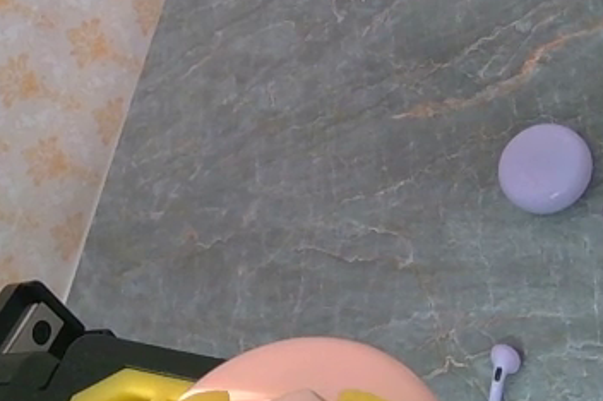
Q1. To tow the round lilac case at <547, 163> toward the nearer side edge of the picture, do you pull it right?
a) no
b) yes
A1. b)

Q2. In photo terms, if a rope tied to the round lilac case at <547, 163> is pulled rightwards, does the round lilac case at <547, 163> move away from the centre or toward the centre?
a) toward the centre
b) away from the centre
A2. b)

